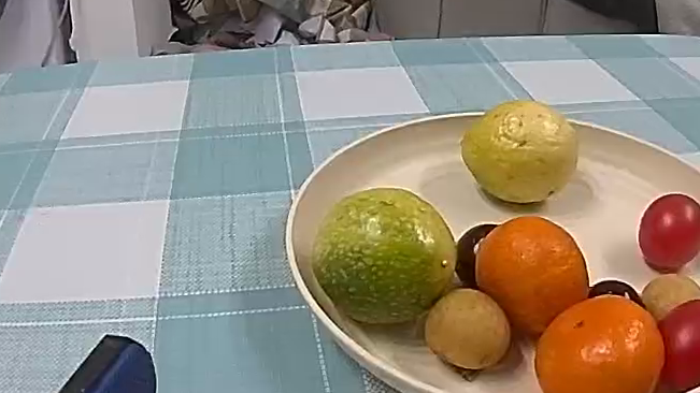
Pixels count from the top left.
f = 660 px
Question: I need to know whether the yellow guava seen at [518, 150] is too wide for fingers that open to 0.02 meters. Is it? (yes/no)
Answer: Yes

Question: Relative to the yellow guava seen at [518, 150], tell me if the green guava seen at [383, 256] is right or left in the image.
Answer: Left

Question: In the image, is the yellow guava seen at [518, 150] down or up with respect to the green guava seen at [383, 256]?
Answer: Up

Question: Quick check: is the green guava seen at [383, 256] more than 0.03 meters wide? (yes/no)
Answer: Yes

